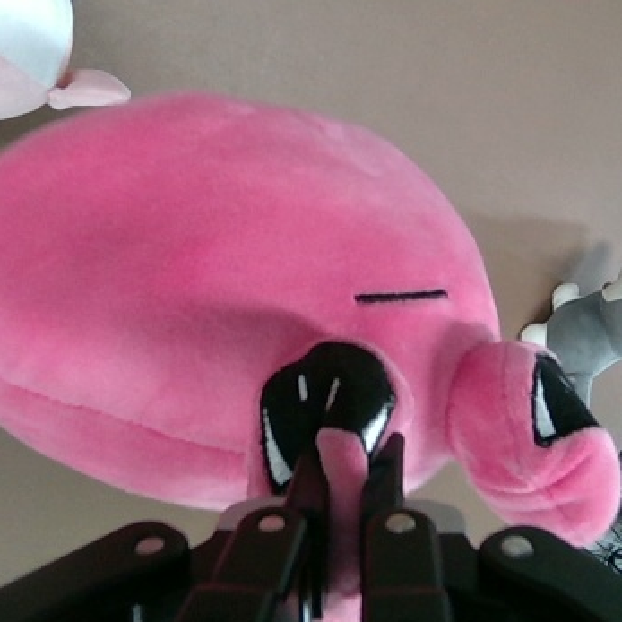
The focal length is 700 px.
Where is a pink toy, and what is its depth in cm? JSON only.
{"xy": [194, 289], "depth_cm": 18.9}
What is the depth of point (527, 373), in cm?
17.9
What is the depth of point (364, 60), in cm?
62.7
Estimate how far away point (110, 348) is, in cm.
18.1
